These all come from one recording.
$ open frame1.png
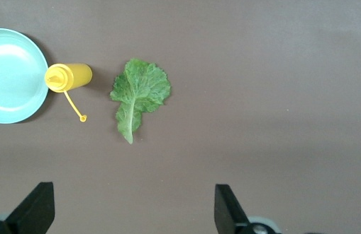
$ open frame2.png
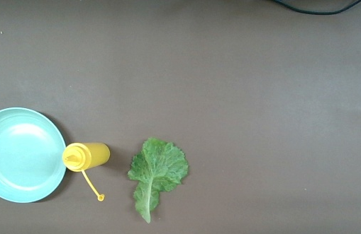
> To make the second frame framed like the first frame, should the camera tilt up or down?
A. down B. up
A
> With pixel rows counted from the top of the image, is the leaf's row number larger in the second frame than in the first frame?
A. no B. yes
B
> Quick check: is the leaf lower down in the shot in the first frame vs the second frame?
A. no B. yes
A
